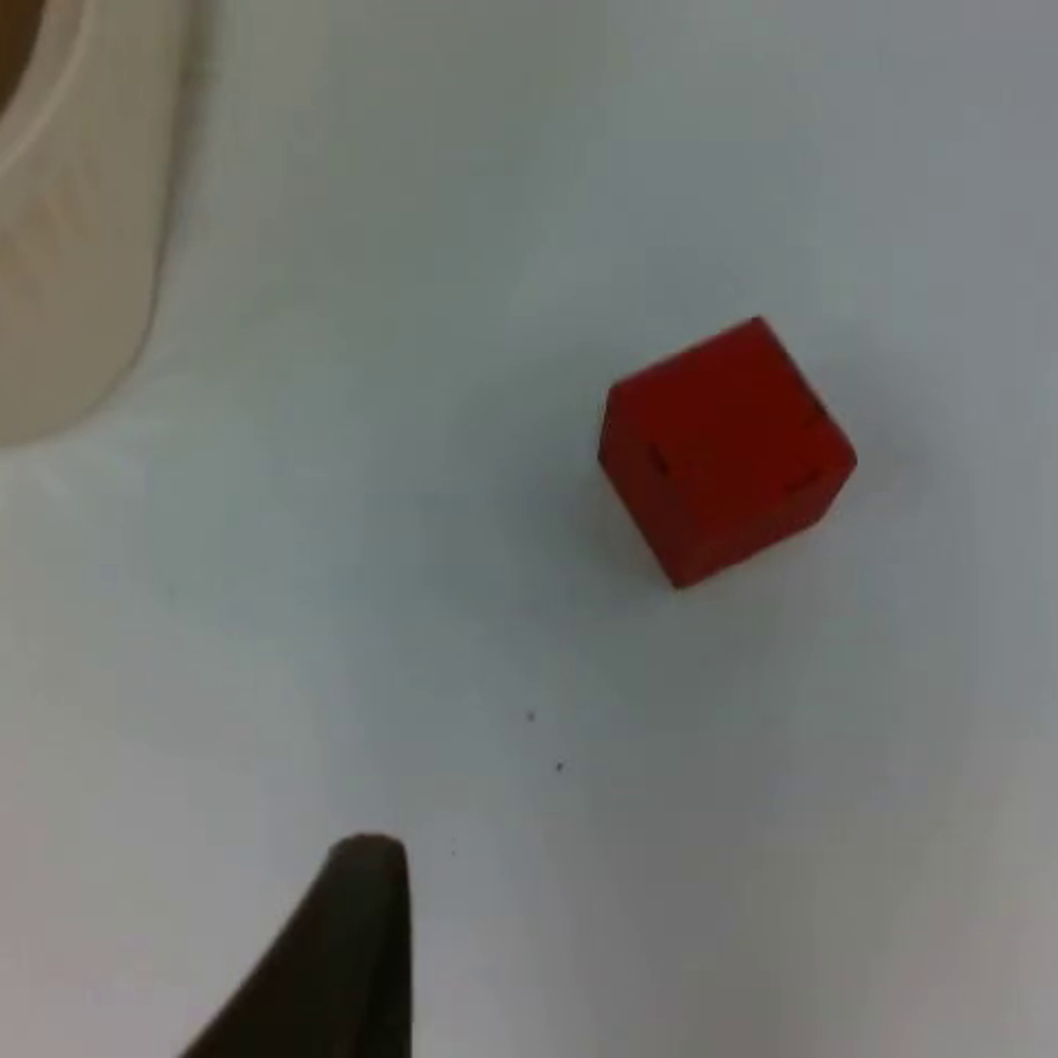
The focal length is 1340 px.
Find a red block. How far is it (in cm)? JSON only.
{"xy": [724, 450], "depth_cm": 35.8}
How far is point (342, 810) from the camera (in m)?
0.379
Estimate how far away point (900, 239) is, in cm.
44.2
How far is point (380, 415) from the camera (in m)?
0.421
